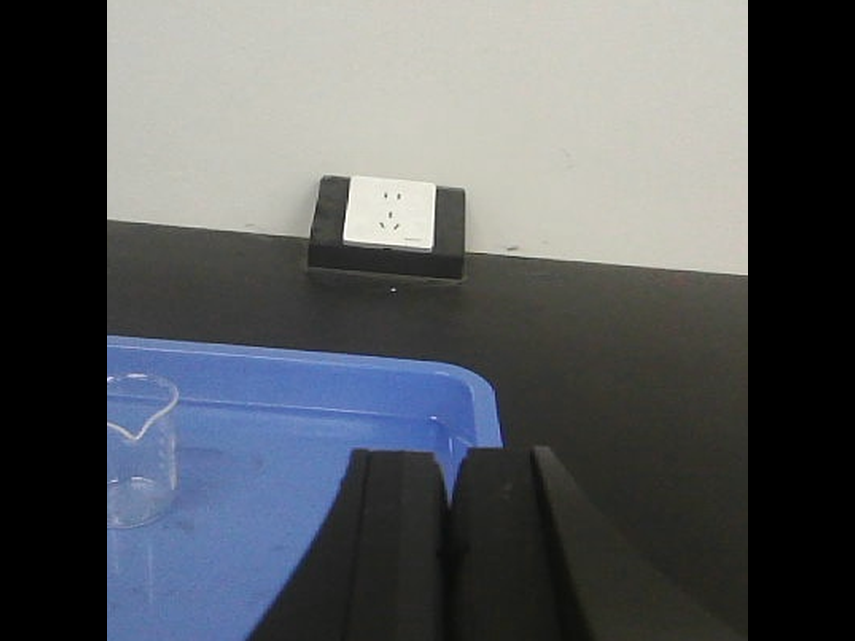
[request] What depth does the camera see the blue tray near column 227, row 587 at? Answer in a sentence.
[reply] Seen from the camera, the blue tray near column 227, row 587 lies at a depth of 35.9 cm.
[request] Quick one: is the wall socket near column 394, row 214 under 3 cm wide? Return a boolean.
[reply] False
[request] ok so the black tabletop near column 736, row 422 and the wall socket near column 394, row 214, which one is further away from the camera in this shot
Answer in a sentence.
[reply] Of the black tabletop near column 736, row 422 and the wall socket near column 394, row 214, the more distant from the viewpoint is the wall socket.
